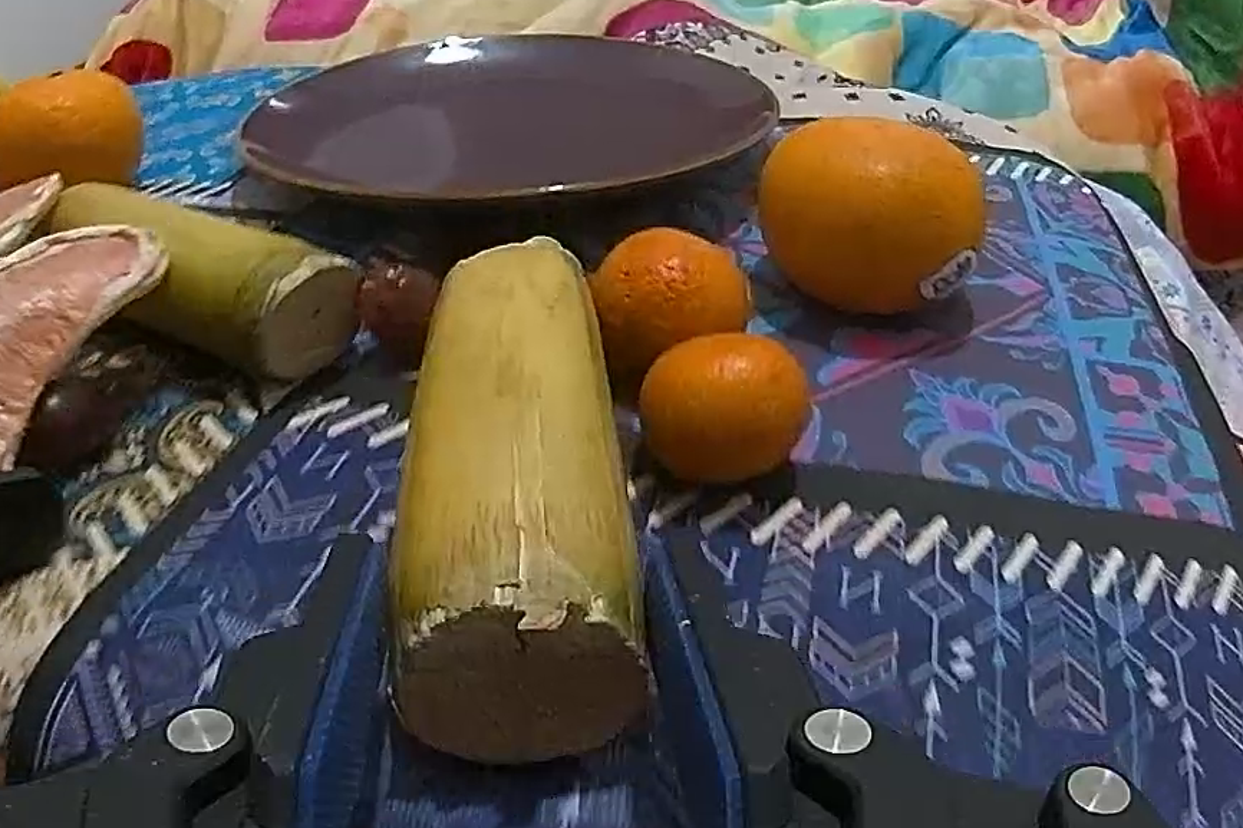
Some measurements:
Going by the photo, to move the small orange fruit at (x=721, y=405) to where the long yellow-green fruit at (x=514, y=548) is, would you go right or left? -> Left.
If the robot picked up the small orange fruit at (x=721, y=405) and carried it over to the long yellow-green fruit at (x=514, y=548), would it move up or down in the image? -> Down.
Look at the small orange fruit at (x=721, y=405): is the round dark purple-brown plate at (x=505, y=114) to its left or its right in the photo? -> Left.
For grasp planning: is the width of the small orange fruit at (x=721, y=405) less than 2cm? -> Nope.
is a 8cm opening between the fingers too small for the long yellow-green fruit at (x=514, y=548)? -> Nope.
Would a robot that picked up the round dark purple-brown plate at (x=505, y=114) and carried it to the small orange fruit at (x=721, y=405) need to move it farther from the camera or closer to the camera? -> Closer.
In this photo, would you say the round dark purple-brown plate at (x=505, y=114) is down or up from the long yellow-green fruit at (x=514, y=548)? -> Up.
